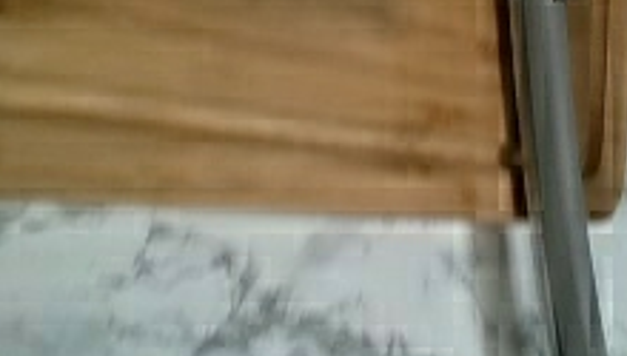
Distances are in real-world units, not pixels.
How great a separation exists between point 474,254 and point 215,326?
3.73 inches

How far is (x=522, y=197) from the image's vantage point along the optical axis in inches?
10.17

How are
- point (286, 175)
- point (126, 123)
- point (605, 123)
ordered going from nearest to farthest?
point (126, 123)
point (286, 175)
point (605, 123)

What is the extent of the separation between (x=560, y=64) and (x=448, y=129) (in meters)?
0.040

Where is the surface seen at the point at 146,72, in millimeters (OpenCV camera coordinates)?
(-34, -22, 185)

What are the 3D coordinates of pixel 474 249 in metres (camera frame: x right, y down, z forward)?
(0.050, 0.022, 0.272)

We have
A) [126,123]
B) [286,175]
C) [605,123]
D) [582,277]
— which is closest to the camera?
[126,123]

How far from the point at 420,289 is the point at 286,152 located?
7.4 centimetres

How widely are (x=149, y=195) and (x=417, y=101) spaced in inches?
3.25

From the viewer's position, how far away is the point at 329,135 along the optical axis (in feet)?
0.701

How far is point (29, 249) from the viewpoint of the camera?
7.35 inches

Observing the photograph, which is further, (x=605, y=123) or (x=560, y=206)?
(x=605, y=123)

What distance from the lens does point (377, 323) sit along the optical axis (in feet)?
0.803

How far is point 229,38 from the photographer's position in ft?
0.650

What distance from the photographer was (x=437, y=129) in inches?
9.35

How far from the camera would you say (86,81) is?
0.177m

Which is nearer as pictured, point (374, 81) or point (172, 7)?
point (172, 7)

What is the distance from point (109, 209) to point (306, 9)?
0.065 m

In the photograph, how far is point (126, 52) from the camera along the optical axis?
18.3 centimetres

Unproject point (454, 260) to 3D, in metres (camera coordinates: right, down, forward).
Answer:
(0.043, 0.025, 0.266)

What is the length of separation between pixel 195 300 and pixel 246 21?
66 mm

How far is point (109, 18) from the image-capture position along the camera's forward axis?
18.1cm

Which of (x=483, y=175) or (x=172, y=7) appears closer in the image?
(x=172, y=7)
